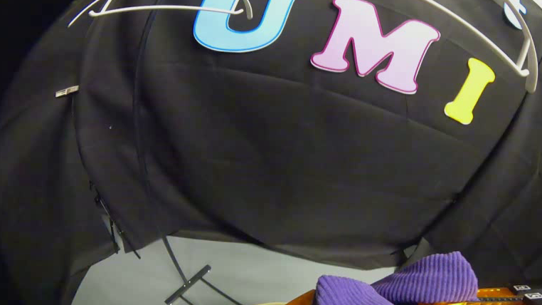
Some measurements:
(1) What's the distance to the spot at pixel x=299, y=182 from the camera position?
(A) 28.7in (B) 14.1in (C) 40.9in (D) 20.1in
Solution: A
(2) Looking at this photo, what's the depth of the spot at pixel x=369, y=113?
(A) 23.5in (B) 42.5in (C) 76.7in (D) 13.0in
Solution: A
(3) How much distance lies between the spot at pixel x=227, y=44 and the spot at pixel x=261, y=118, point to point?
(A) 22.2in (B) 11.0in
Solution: B
